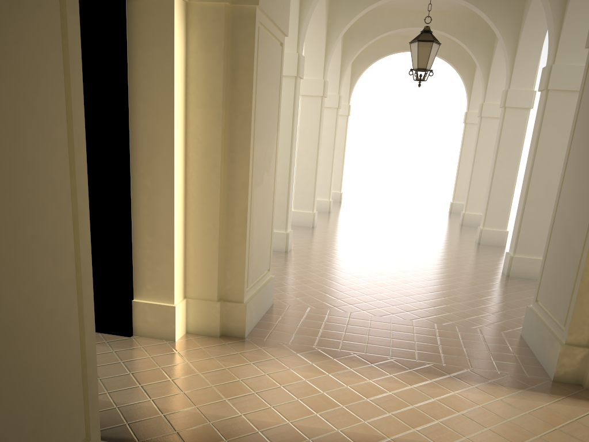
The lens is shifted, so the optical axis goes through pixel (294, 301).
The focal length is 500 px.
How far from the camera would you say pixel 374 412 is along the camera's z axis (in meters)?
4.58

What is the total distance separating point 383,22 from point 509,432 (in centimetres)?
1571

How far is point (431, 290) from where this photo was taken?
8.81m

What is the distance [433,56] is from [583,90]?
279 centimetres

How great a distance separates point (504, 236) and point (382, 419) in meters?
10.9

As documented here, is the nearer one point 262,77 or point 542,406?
point 542,406

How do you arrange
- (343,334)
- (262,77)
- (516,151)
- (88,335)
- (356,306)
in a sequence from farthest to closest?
1. (516,151)
2. (356,306)
3. (343,334)
4. (262,77)
5. (88,335)

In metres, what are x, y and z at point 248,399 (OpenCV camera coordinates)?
(-0.43, 0.91, 4.65)

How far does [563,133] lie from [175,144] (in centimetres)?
772

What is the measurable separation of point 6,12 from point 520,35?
13.5 metres

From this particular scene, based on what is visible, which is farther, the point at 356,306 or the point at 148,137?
the point at 356,306

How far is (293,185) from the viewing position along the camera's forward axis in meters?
11.0

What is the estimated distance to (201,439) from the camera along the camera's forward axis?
3.98 meters

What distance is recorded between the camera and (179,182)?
5.47 m

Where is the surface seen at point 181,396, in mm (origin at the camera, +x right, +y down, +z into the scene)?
(-1035, 873, 4610)

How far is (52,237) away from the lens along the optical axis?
94.6 inches

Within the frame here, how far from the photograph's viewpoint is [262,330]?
21.0 feet

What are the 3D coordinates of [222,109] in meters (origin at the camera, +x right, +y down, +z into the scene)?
(-0.76, -2.05, 5.36)

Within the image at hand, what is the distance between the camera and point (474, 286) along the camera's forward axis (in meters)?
9.30

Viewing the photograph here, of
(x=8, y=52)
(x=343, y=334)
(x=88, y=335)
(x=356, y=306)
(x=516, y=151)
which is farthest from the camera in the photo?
(x=516, y=151)

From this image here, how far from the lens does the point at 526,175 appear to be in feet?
32.8

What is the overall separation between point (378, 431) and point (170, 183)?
10.8 ft

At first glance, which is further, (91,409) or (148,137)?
(148,137)
